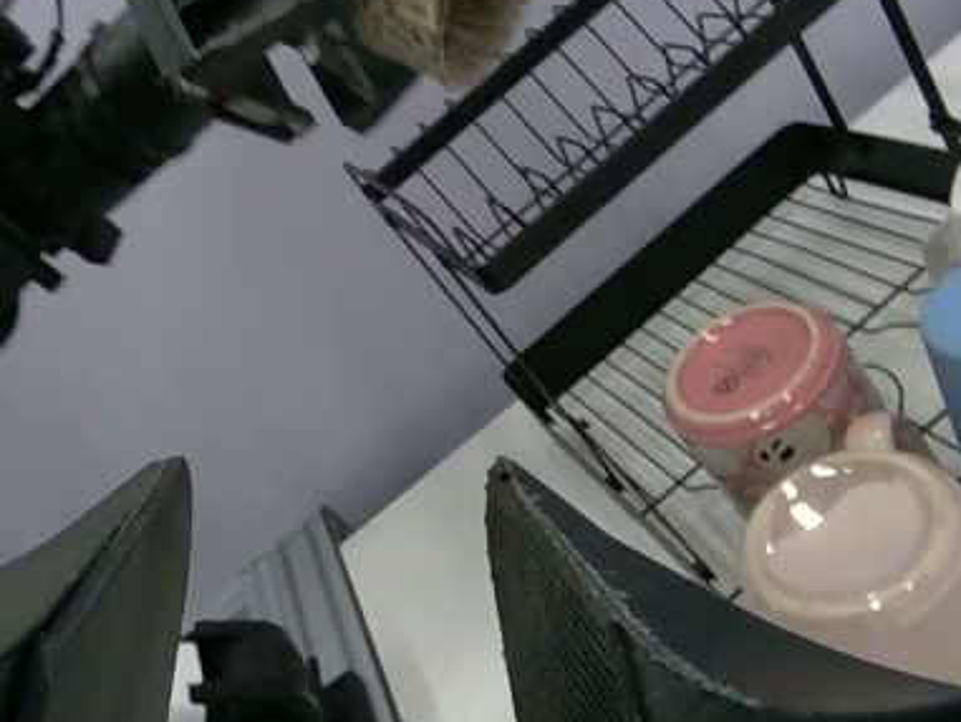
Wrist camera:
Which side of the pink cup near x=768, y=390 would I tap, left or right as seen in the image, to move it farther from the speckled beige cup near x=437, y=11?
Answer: Left
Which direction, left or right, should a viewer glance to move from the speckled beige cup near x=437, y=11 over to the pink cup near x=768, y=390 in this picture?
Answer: Right
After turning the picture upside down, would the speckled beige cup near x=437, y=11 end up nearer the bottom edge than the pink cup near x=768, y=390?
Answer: Yes
